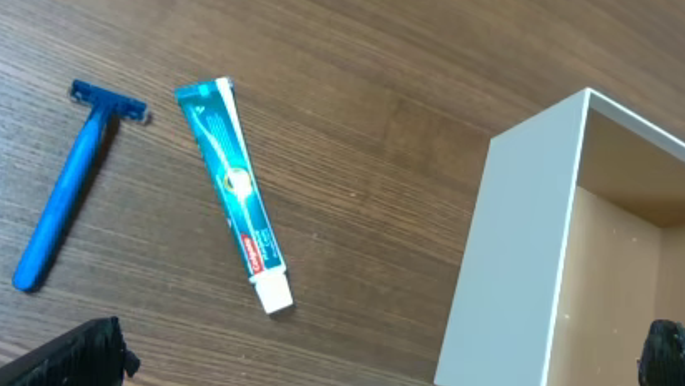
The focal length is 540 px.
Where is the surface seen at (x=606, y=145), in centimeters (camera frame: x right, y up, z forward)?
(18.4, 3.3, 36.0)

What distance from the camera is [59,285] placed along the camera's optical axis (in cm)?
29.1

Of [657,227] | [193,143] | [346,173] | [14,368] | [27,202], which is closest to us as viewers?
[14,368]

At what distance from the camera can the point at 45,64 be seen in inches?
12.30

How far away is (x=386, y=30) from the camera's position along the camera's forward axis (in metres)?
0.397

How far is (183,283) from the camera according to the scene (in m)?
0.311

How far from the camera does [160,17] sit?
0.341 m

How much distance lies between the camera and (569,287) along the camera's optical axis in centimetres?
39.9

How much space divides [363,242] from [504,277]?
0.300ft

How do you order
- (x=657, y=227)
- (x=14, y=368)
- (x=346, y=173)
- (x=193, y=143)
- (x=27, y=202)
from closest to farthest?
(x=14, y=368)
(x=27, y=202)
(x=193, y=143)
(x=346, y=173)
(x=657, y=227)

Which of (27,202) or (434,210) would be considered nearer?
(27,202)

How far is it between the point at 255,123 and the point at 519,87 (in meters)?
0.221

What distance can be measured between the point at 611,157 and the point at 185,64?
0.297 m

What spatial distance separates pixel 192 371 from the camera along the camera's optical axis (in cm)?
30.3

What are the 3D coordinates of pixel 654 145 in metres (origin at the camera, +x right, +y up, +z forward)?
(0.208, 0.031, 0.342)

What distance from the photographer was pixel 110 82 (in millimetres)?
322

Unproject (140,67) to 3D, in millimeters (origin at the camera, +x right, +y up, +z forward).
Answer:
(-121, 76, 330)

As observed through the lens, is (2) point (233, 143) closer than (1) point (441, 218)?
Yes

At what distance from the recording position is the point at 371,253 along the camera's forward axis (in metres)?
0.352

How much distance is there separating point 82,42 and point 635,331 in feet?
1.440

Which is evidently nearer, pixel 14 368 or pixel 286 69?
pixel 14 368

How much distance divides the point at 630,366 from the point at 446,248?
17.8 centimetres

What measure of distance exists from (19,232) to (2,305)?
0.119 ft
